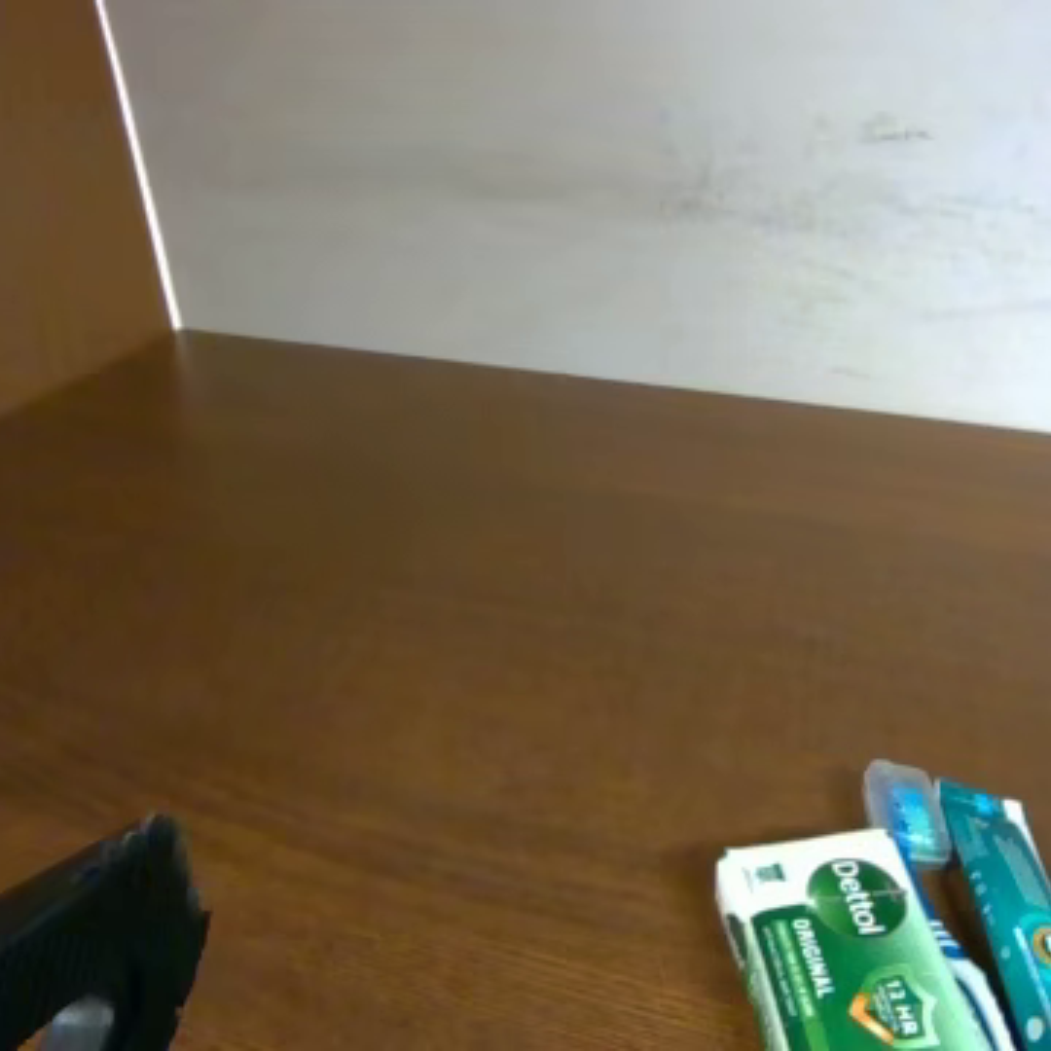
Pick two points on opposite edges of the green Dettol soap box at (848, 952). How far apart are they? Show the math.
True size ≈ 5.1 cm
Opposite edges: (749, 988), (925, 925)
Apparent size = √((925 − 749)² + (988 − 925)²) = 187 px
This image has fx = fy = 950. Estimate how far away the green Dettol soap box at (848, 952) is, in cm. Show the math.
Depth = focal length × true size ÷ apparent size = 950 × 5.1 ÷ 187 = 25.9 cm
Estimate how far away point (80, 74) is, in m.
0.63
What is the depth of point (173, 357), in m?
0.70
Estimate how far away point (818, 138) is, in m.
0.56
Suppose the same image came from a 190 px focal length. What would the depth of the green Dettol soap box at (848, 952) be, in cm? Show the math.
Depth = focal length × true size ÷ apparent size = 190 × 5.1 ÷ 187 = 5.2 cm
